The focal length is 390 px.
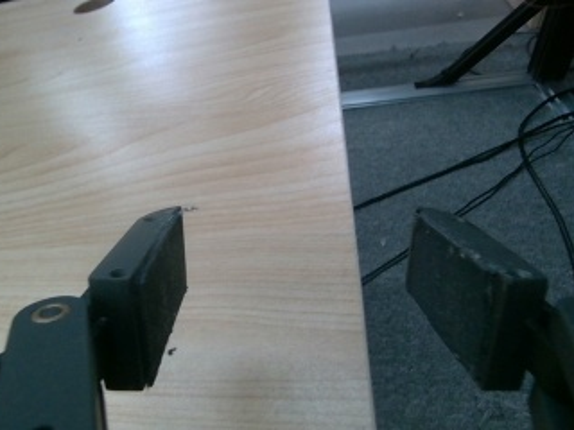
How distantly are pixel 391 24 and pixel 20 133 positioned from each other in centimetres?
175.8

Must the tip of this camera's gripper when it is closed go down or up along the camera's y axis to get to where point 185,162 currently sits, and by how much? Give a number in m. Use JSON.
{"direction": "up", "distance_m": 0.034}

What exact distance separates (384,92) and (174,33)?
116.1 centimetres

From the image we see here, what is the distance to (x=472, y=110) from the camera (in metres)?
1.223

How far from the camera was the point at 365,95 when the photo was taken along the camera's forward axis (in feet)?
4.503

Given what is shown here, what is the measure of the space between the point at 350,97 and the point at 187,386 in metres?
1.363

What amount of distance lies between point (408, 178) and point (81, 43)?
0.908 meters

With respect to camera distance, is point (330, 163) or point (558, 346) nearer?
point (558, 346)

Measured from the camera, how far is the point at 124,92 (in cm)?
26.1

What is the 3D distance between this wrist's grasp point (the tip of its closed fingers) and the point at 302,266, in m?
0.037

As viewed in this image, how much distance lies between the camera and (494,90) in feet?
4.145

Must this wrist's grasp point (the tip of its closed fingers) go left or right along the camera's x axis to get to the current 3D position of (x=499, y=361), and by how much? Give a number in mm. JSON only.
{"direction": "right", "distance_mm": 36}

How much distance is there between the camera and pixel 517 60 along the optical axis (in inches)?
51.92

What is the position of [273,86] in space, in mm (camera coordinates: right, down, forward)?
(-8, -76, 232)

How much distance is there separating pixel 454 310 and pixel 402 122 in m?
1.245

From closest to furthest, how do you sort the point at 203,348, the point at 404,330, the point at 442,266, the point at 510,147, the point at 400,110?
the point at 442,266, the point at 203,348, the point at 404,330, the point at 510,147, the point at 400,110

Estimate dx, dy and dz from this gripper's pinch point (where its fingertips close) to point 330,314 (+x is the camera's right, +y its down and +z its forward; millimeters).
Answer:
(12, 27, 20)

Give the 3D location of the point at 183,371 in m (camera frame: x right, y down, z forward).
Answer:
(-0.034, 0.052, 0.127)

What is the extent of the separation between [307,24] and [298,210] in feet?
0.586

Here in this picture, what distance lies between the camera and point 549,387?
0.065m

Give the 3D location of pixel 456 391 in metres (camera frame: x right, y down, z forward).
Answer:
(0.307, 0.322, 0.722)

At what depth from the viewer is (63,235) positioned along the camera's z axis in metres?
0.177

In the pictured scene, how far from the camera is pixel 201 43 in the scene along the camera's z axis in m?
0.291

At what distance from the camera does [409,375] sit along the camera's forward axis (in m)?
0.753

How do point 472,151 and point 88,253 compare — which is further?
point 472,151

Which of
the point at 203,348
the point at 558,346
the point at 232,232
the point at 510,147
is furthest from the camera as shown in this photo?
the point at 510,147

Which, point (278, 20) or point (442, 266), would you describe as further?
point (278, 20)
